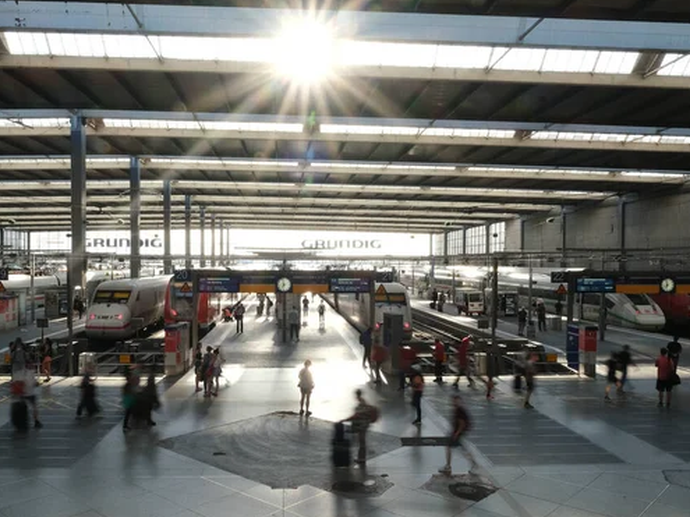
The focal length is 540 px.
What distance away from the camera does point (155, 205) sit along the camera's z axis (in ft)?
188

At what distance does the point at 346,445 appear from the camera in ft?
29.0

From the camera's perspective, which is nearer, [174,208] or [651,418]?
[651,418]

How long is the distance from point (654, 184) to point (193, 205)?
44829 mm

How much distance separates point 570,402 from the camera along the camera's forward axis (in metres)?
13.9

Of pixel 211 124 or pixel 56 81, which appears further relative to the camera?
pixel 211 124

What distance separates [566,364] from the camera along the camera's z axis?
19086 millimetres

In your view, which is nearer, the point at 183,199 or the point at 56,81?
the point at 56,81

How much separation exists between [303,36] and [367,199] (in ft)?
115

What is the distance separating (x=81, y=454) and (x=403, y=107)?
19.3 metres

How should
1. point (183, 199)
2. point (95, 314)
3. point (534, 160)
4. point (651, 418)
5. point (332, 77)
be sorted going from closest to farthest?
point (651, 418) < point (332, 77) < point (95, 314) < point (534, 160) < point (183, 199)

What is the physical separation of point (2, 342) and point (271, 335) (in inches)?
478

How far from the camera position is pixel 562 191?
47.7 meters

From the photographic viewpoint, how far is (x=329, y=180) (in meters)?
42.9

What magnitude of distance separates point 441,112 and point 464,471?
18.8 m

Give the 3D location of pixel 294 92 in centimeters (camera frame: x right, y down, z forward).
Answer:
(-213, -700, 2291)

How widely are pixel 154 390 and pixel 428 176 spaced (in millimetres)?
31170

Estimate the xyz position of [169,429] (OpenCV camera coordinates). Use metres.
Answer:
(-3.61, 3.52, 11.02)

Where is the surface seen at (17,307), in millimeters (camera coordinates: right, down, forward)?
(-17804, 2652, 28998)

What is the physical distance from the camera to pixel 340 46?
19980 millimetres

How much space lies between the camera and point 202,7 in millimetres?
17279

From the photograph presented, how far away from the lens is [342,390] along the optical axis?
14588 mm

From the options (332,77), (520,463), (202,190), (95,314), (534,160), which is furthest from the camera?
(202,190)
